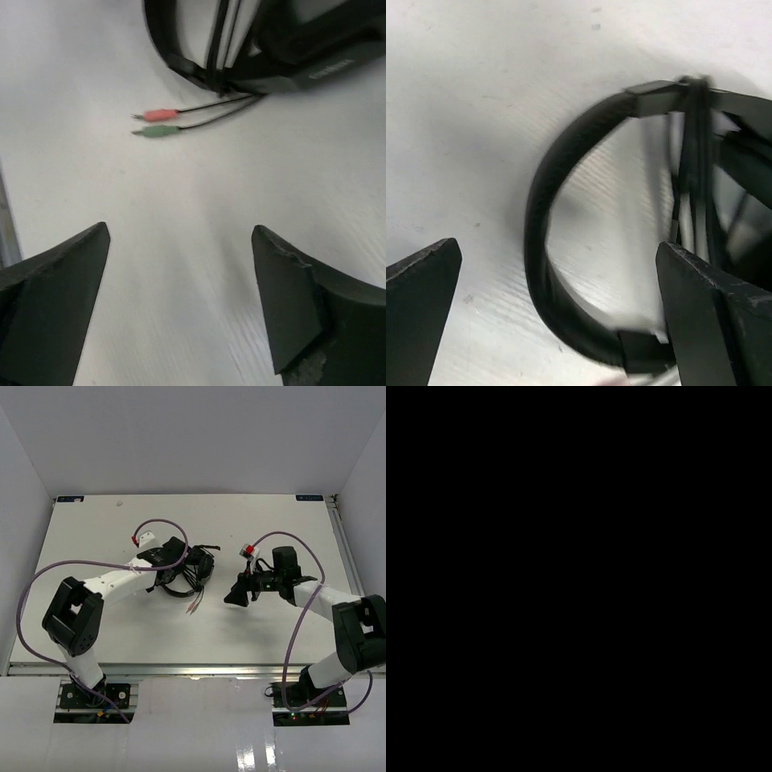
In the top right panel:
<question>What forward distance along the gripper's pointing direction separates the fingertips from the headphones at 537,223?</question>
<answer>around 3.9 cm</answer>
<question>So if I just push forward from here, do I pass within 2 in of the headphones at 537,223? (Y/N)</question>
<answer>Y</answer>
